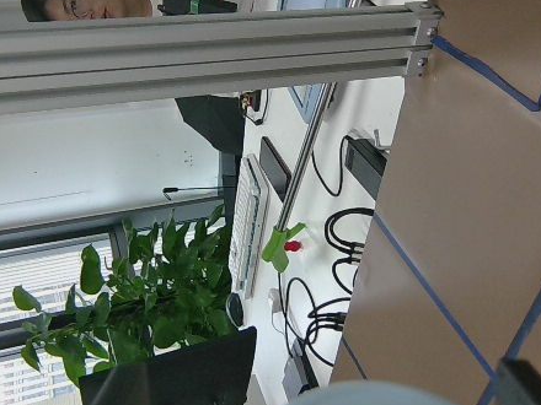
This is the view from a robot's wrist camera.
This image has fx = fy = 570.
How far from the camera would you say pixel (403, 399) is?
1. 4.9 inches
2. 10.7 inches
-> 1. 4.9 inches
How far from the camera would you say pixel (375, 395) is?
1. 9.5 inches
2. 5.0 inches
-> 2. 5.0 inches
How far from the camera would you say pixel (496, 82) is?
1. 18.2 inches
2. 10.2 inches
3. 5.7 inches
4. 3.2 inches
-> 1. 18.2 inches
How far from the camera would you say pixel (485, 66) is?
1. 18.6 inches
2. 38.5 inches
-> 1. 18.6 inches
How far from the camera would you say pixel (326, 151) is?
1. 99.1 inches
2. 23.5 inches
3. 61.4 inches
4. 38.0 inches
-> 4. 38.0 inches
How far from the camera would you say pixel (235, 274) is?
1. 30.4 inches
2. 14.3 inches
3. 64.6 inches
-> 3. 64.6 inches
